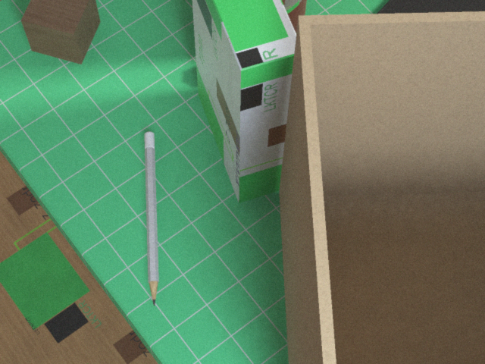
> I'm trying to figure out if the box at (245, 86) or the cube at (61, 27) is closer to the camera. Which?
The box
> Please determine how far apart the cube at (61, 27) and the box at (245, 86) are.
Around 218 mm
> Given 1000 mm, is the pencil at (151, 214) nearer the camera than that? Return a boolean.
True
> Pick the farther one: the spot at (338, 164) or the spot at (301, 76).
The spot at (338, 164)
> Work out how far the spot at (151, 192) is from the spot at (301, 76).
Around 227 mm
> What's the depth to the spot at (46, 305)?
Around 1605 mm
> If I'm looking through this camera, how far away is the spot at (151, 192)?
Around 676 mm
